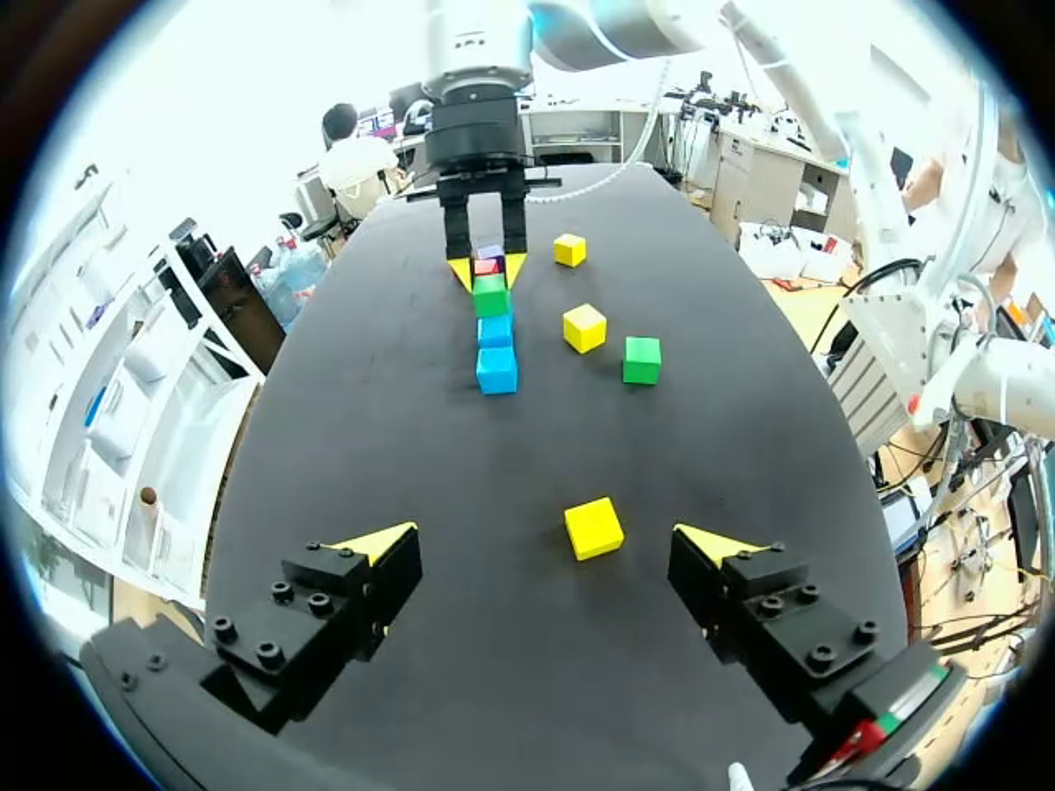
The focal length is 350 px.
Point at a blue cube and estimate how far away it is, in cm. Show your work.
Pixel: (497, 363)
Endpoints: (497, 348), (497, 393)
Apparent span = 393 - 348 = 45 px
Real span ≈ 3.9 cm
Distance from the camera = focal length × real span / apparent span = 350 × 3.9 / 45 = 30.3 cm
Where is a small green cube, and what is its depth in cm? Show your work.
Pixel: (643, 361)
Endpoints: (642, 338), (642, 383)
Apparent span = 383 - 338 = 45 px
Real span ≈ 3.9 cm
Distance from the camera = focal length × real span / apparent span = 350 × 3.9 / 45 = 30.3 cm
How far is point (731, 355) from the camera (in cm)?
31.6
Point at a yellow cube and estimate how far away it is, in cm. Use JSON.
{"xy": [595, 531], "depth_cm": 20.4}
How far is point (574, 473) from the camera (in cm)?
25.9
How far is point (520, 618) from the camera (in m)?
0.198
